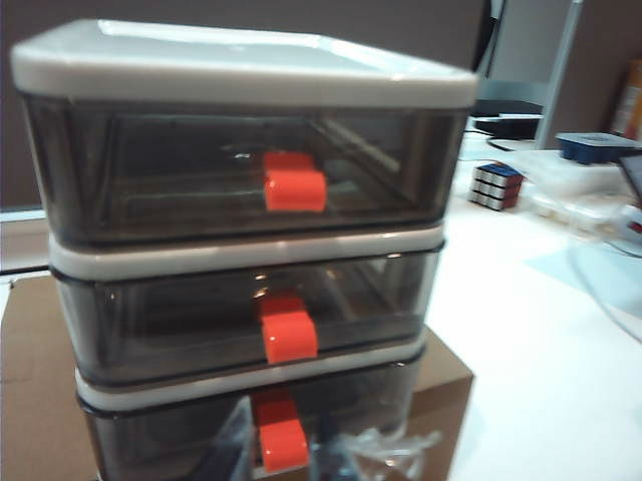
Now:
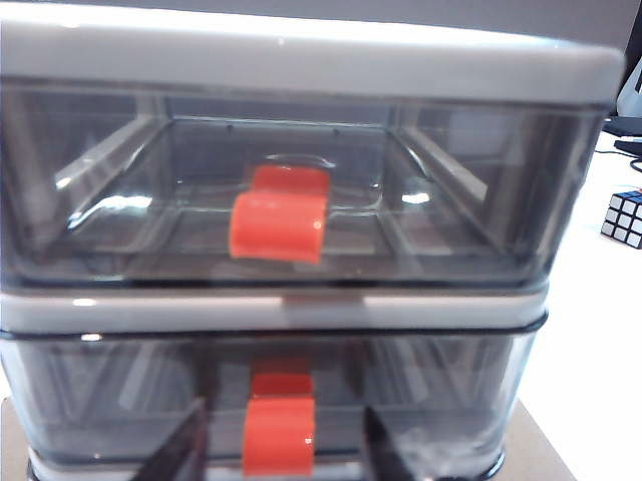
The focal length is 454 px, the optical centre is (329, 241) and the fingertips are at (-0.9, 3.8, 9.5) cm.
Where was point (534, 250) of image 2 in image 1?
[433, 200]
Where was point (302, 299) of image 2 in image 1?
[297, 241]
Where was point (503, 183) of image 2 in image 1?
[410, 159]
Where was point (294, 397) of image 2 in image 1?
[294, 311]
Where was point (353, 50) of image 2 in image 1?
[330, 79]
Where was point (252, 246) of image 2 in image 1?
[284, 200]
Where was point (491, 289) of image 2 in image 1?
[411, 226]
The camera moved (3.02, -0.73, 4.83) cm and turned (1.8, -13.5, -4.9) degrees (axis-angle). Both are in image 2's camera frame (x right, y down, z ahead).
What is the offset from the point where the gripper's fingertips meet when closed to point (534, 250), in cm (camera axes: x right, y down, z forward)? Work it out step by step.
Same point in image 1: (433, 200)
Lens distortion: small
With the camera's turn undone = (433, 200) rotated by (-1.8, 13.5, 4.9) degrees = (557, 226)
Shift in y = 226 − 250 = -24 px
Pixels from centre = 226 − 241 = -15 px
Depth = (focal length × move down − pixels from centre × move ahead) / shift = (454 × (-0.73) − (-15) × 4.83) / (-24) = (-331.42 − (-72.45)) / (-24) = -258.97 / (-24) = 10.8 cm
Right of the camera = (x − centre x) × depth / focal length = (534 − 329) × 10.8 / 454 = 4.9 cm
Down from the camera = (y − centre y) × depth / focal length = (250 − 241) × 10.8 / 454 = 0.2 cm
From the fingertips = (right, down, depth) − fingertips = (4.9, 0.2, 10.8) − (-0.9, 3.8, 9.5) = (5.8, -3.6, 1.3) cm
Between the fingers? no
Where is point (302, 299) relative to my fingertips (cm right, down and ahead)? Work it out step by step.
Same point in image 1: (297, 241)
Lens distortion: small
With the camera's turn undone = (297, 241) rotated by (-1.8, 13.5, 4.9) degrees = (404, 257)
Shift in x = 404 − 302 = 102 px
Pixels from centre = 404 − 329 = 75 px
Depth = (focal length × move right − pixels from centre × move ahead) / shift = (454 × 3.02 − 75 × 4.83) / 102 = (1371.08 − 362.25) / 102 = 1008.83 / 102 = 9.9 cm
Right of the camera = (x − centre x) × depth / focal length = (302 − 329) × 9.9 / 454 = -0.6 cm
Down from the camera = (y − centre y) × depth / focal length = (299 − 241) × 9.9 / 454 = 1.3 cm
From the fingertips = (right, down, depth) − fingertips = (-0.6, 1.3, 9.9) − (-0.9, 3.8, 9.5) = (0.3, -2.5, 0.4) cm
Between the fingers? no
